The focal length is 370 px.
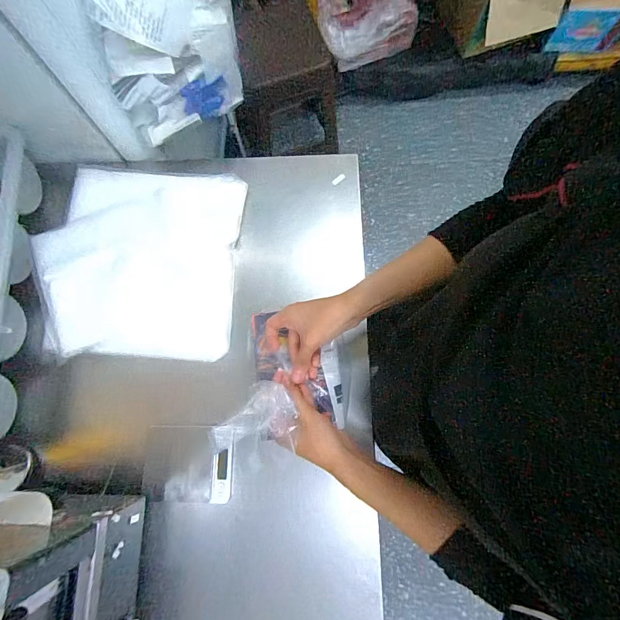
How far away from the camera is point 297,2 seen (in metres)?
1.37

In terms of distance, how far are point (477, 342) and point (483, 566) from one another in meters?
0.22

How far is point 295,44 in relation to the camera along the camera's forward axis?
4.664ft

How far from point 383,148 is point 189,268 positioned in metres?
1.25

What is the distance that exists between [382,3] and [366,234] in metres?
0.80

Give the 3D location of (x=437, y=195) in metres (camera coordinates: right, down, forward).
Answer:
(0.522, -0.470, 1.494)

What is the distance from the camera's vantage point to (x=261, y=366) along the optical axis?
20.03 inches

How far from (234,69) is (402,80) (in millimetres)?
1216

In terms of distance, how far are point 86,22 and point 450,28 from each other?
4.897ft

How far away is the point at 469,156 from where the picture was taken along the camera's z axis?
152.7cm

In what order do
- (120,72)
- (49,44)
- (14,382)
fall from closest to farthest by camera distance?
(49,44)
(120,72)
(14,382)

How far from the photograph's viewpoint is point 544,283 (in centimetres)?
40.2

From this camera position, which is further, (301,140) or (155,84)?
(301,140)

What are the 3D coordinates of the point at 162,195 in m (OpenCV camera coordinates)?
(-0.238, -0.186, 0.592)

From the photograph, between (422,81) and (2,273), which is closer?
(2,273)

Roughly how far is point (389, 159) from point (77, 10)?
1312 mm

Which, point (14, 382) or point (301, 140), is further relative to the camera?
point (301, 140)

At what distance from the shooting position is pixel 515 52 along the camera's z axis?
1482 millimetres

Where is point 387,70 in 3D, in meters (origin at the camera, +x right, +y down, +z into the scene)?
(0.316, -0.974, 1.487)

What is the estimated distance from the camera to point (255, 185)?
0.62m

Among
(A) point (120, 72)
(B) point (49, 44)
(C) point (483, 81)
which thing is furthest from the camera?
(C) point (483, 81)

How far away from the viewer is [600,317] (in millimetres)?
374

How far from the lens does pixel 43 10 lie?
1.321 feet
